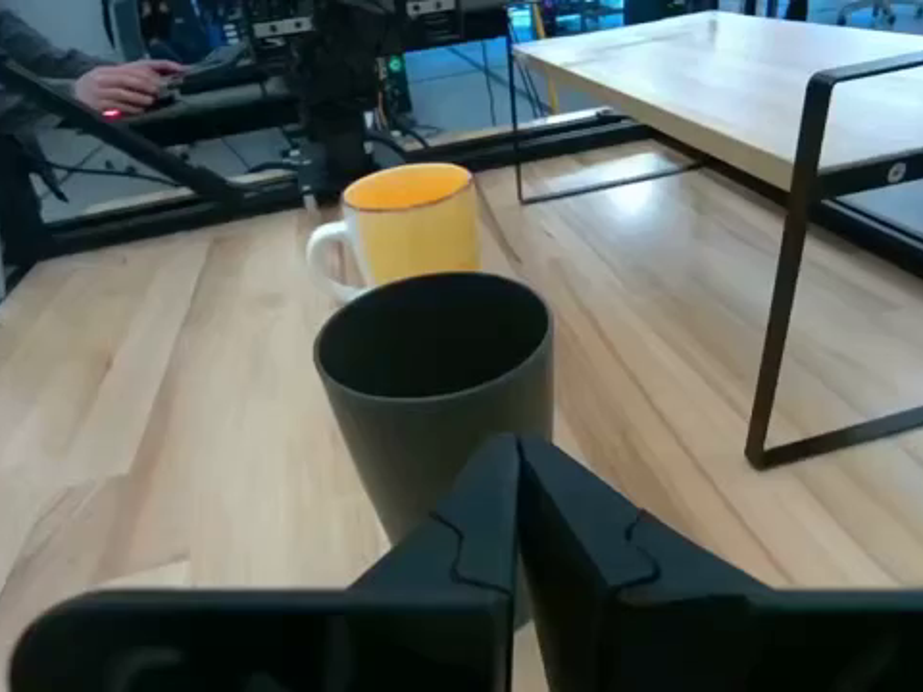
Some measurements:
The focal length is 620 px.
**Is the black cup at pixel 435,346 farther from the camera or closer to it than the yellow-green mug at pixel 404,229? Answer in JSON.**
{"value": "closer"}

**The handle at pixel 333,231 to the right of fingertips? Answer in JSON.**
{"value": false}

**Give the sideways direction in the photo in which the yellow-green mug at pixel 404,229 must be moved to align with the gripper. Answer in JSON.**
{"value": "right"}

**Is the gripper positioned right of where the black cup at pixel 435,346 is? Answer in JSON.**
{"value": true}

